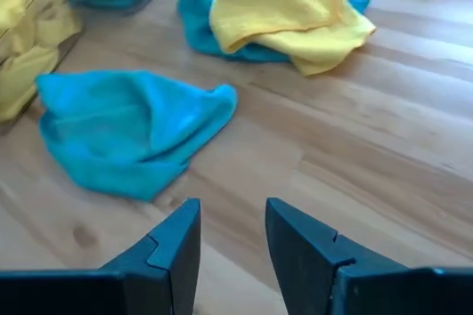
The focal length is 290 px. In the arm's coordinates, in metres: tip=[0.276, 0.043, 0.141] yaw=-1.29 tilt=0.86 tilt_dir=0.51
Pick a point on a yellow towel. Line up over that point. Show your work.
Yellow towel: pixel (313, 29)
Where the gripper would land: (269, 263)
Gap right in the image ≈ 0.074 m
Gap up in the image ≈ 0.245 m
Image right, in the arm's axes = (cos(yaw), sin(yaw)) = (cos(-1.29), sin(-1.29)) = (0.277, -0.961)
Image up, in the arm's axes = (-sin(yaw), cos(yaw)) = (0.961, 0.277)
Move = gap right · image right + gap up · image up = 0.074 · (0.277, -0.961) + 0.245 · (0.961, 0.277) = (0.256, -0.003) m
New position = tip + move = (0.276, 0.043) + (0.256, -0.003) = (0.532, 0.040) m
Distance to move = √(0.256² + (-0.003)²) = 0.256 m
Lined up to begin with (within 0.02 m)? 0.256 ≥ 0.02, so no
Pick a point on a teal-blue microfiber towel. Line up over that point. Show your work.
Teal-blue microfiber towel: pixel (129, 121)
Where the gripper would land: (269, 263)
Gap right in the image ≈ -0.141 m
Gap up in the image ≈ 0.155 m
Image right, in the arm's axes = (cos(yaw), sin(yaw)) = (cos(-1.29), sin(-1.29)) = (0.277, -0.961)
Image up, in the arm's axes = (-sin(yaw), cos(yaw)) = (0.961, 0.277)
Move = gap right · image right + gap up · image up = -0.141 · (0.277, -0.961) + 0.155 · (0.961, 0.277) = (0.110, 0.178) m
New position = tip + move = (0.276, 0.043) + (0.110, 0.178) = (0.386, 0.221) m
Distance to move = √(0.110² + 0.178²) = 0.209 m
Lined up to begin with (within 0.02 m)? 0.209 ≥ 0.02, so no
